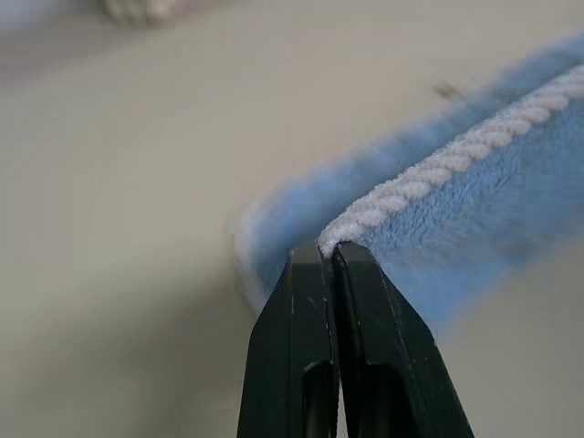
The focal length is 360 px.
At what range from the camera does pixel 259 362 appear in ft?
0.195

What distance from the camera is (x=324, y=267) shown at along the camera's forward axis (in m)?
0.082

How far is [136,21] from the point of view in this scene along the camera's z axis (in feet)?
1.436

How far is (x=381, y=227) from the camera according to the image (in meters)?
0.107

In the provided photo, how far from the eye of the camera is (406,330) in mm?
64

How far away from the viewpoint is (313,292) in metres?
0.071

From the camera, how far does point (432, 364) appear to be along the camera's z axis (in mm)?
60

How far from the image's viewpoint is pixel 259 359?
6.0cm

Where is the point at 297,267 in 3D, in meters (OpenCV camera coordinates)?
(0.001, 0.010, 0.077)

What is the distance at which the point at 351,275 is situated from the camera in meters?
0.074

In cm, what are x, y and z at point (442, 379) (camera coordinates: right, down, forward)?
(2.5, 2.6, 5.8)

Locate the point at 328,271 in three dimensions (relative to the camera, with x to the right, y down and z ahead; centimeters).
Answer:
(0.9, 1.2, 8.4)
